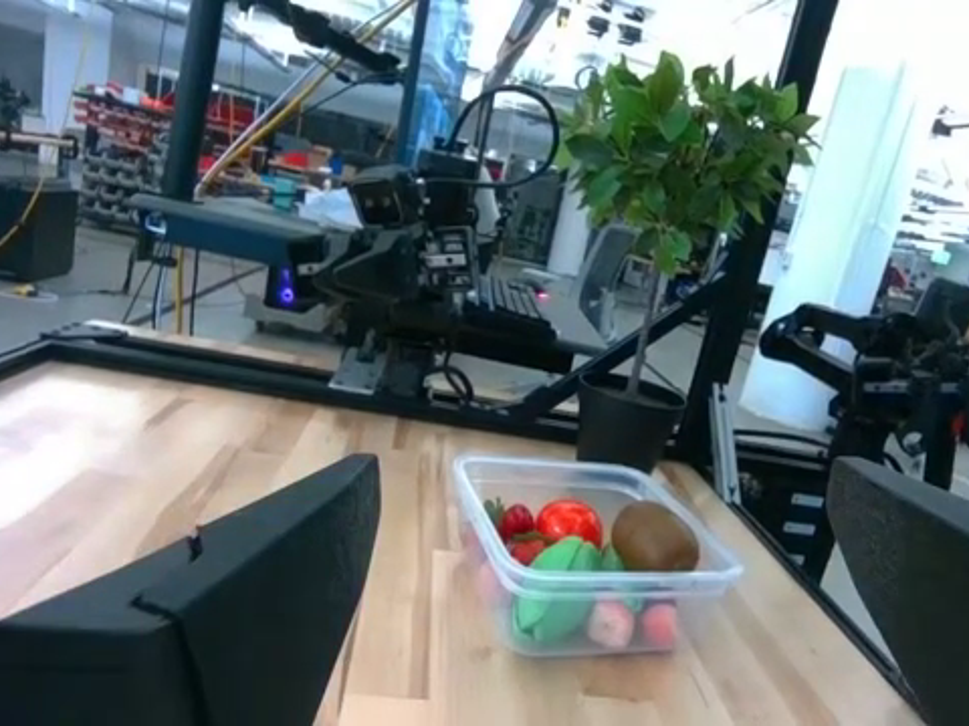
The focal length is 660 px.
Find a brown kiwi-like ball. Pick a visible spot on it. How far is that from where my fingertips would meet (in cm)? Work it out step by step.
Where the fingertips would meet: pixel (609, 484), depth: about 11.0 cm
Brown kiwi-like ball: pixel (653, 537), depth: about 45.9 cm
Forward = object depth - fingertip depth = 45.9 - 11.0 = 34.9 cm
Right of the fingertips: about 6.3 cm
Down from the fingertips: about 9.9 cm
Distance = sqrt(forward^2 + right^2 + down^2) = sqrt(34.9^2 + 6.3^2 + 9.9^2) = 36.8 cm
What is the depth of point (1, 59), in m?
3.656
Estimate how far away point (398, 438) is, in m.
0.683
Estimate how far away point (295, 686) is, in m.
0.079
